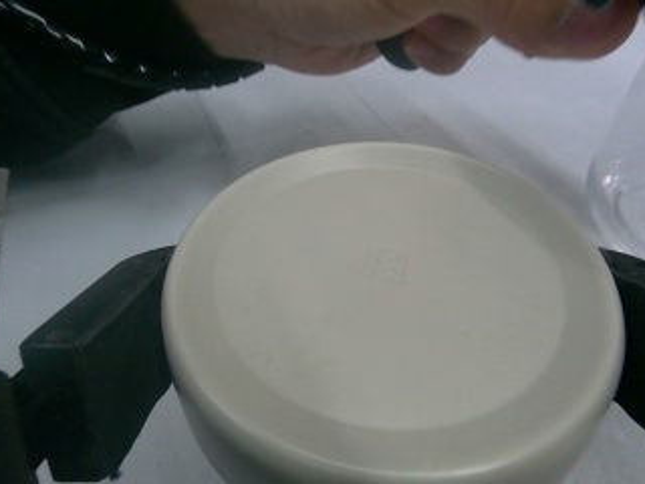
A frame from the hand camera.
Say the depth of point (x=488, y=222). Report lengths in centimeters. Round it.
Roughly 8 cm
Depth to the lid located at (x=385, y=303), please. Report lengths in centimeters. Round it.
Roughly 7 cm
Looking at this photo, what's the depth of point (x=15, y=299) in centimeters? Round it.
Roughly 18 cm
Would you say point (x=535, y=321) lies more than 3 cm from where the camera is? (yes/no)
Yes
In this picture, how far from the camera is point (x=414, y=200) in centimeters? Round it.
Roughly 9 cm
Give me the range from the camera to point (x=573, y=87). Report lengths in centimeters. Round it.
Roughly 27 cm
Tell me the distance from the viewpoint to point (x=517, y=238). Report lengths in centimeters. Round it.
Roughly 8 cm
